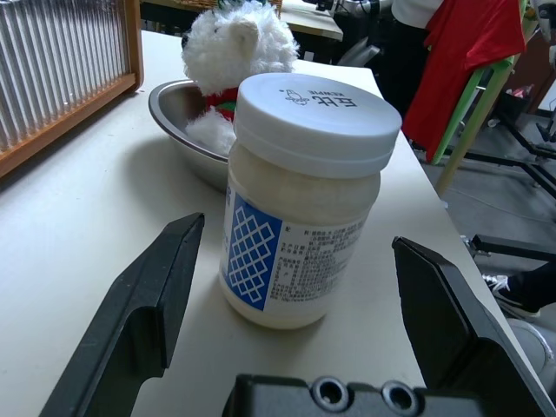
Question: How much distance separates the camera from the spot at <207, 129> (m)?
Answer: Close to 0.248 m.

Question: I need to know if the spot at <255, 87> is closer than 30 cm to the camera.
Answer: Yes

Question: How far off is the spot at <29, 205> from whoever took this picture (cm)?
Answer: 21.1 cm or so.

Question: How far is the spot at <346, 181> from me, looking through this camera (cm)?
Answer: Around 12.1 cm.

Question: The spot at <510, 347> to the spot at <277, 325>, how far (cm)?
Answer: Just about 10.7 cm.

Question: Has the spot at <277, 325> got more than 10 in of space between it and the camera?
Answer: No

